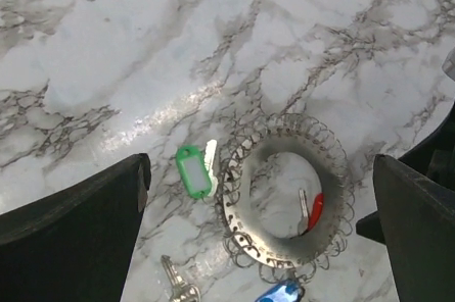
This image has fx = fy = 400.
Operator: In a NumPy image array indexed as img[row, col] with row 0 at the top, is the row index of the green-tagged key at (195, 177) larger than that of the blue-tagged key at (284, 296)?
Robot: No
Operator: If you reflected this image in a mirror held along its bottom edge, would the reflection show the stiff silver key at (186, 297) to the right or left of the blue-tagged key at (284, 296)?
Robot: Left
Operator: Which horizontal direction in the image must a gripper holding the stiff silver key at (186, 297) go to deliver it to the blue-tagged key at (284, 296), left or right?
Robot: Right
